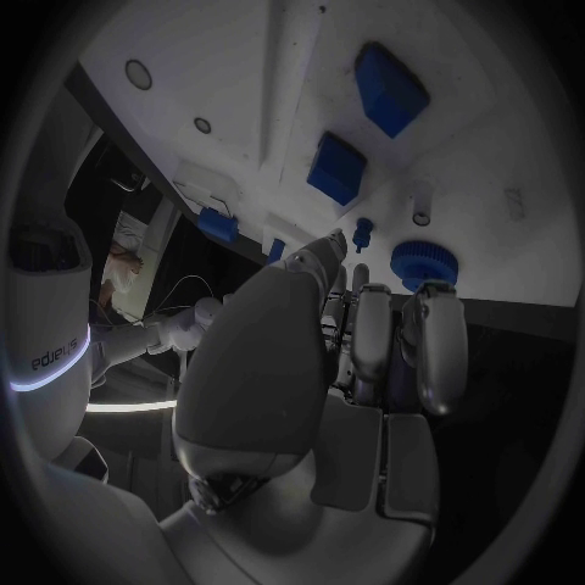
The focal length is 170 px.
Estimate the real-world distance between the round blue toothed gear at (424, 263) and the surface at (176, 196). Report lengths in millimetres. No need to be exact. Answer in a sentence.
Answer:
A string stretched from the round blue toothed gear at (424, 263) to the surface at (176, 196) would measure 411 mm.
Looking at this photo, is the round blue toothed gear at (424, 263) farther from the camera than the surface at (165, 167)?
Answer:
No.
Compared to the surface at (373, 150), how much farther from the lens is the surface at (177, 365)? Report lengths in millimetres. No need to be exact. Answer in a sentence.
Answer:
Relative to the surface at (373, 150), the surface at (177, 365) is further back by 1254 mm.
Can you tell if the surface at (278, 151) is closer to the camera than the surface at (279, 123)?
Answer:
No.
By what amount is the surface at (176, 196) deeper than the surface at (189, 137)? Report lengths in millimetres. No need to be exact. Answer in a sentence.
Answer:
The difference in camera distance, the surface at (176, 196) minus the surface at (189, 137), is 185 mm.
